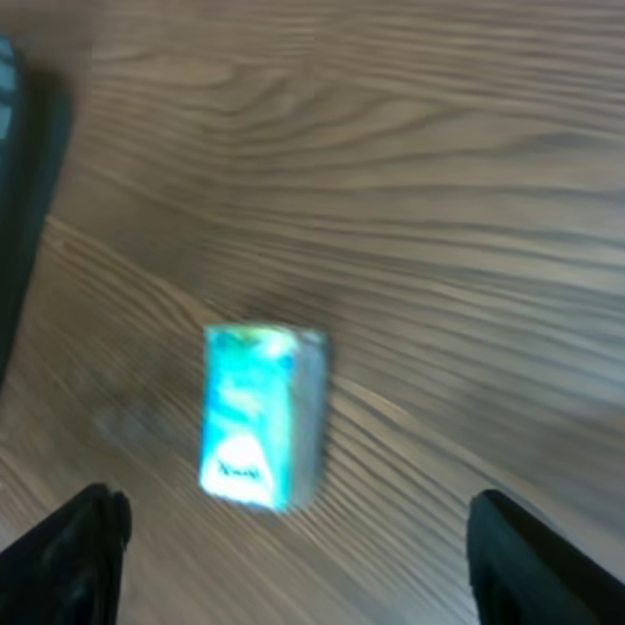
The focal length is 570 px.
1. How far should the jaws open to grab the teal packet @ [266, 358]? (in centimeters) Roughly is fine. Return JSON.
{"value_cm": 5}
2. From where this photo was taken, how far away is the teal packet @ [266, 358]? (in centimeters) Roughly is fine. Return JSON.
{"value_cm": 23}
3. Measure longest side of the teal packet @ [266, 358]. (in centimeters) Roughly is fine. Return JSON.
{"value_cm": 7}
